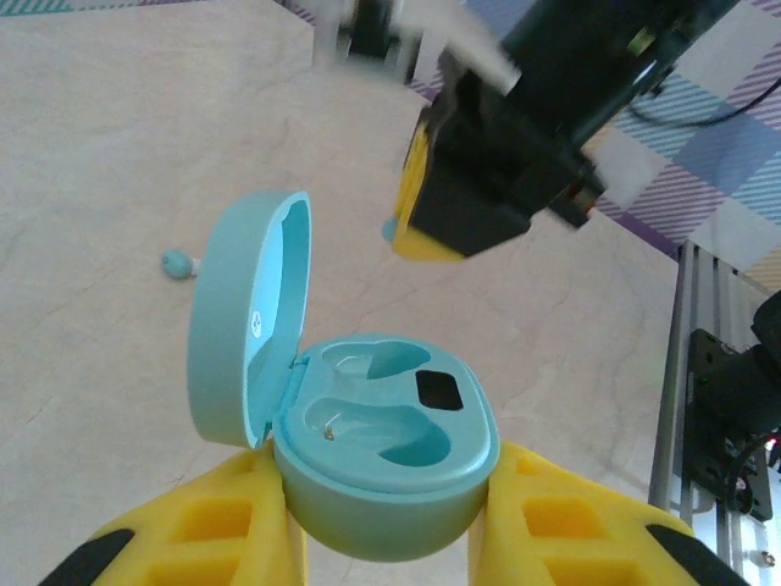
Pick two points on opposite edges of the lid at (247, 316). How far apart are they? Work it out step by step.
Physical size ≈ 4.1 cm
Edge pixels: (229, 443), (265, 192)
Apparent size = sqrt((265 - 229)^2 + (443 - 192)^2) = 254 px
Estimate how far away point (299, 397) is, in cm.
8.6
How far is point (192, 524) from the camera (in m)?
0.066
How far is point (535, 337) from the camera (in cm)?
41.9
